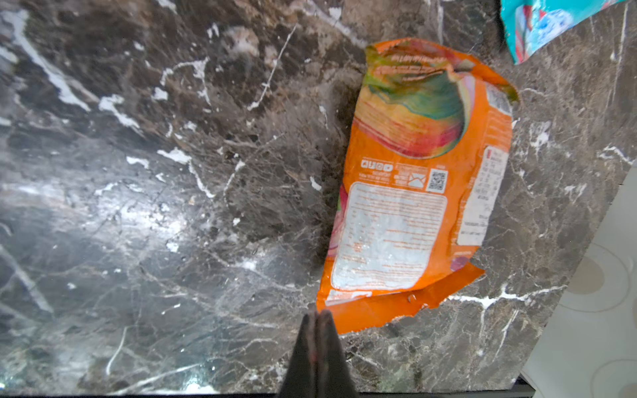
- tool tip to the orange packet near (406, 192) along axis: 1.8 in
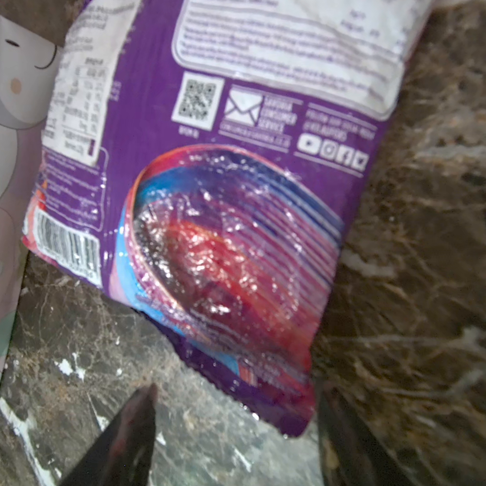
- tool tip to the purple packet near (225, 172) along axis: 0.5 in
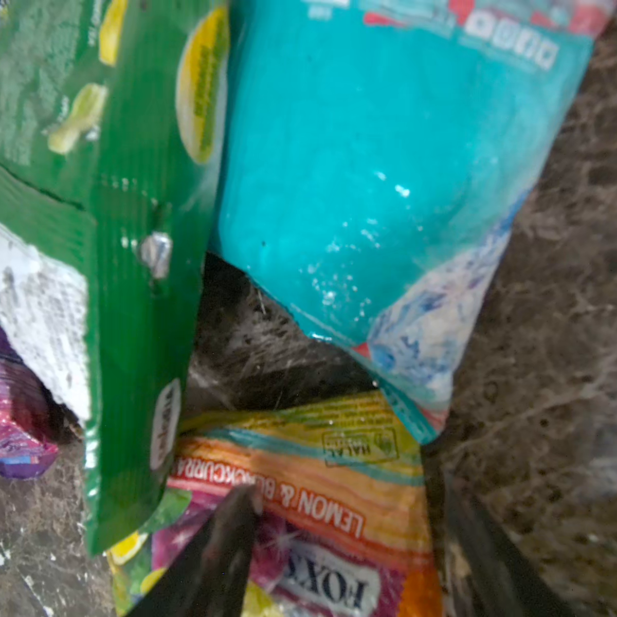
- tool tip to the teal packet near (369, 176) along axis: 0.4 in
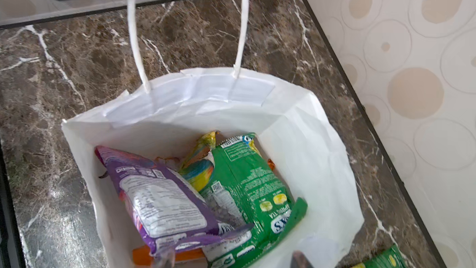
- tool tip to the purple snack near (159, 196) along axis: 3.5 in
